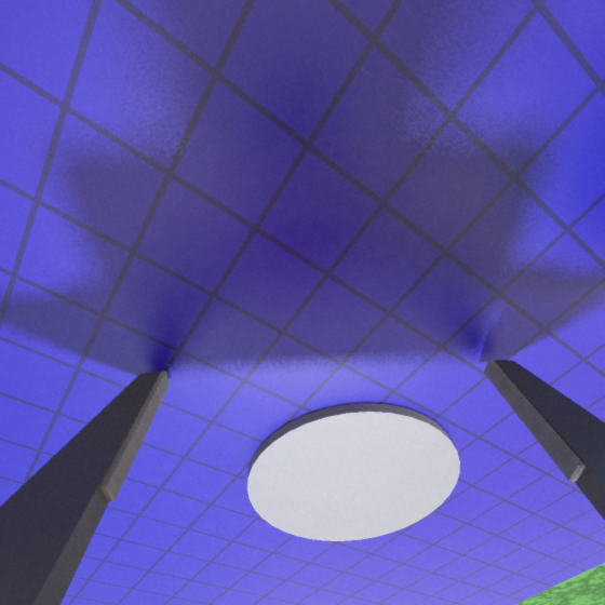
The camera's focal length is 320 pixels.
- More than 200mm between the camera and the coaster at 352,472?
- no
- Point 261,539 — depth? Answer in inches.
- approximately 6.4in
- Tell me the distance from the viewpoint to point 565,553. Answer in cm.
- approximately 18.6cm
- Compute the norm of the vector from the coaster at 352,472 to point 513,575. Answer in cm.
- approximately 16.1cm
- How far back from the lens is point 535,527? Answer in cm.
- approximately 17.0cm
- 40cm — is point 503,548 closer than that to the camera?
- yes
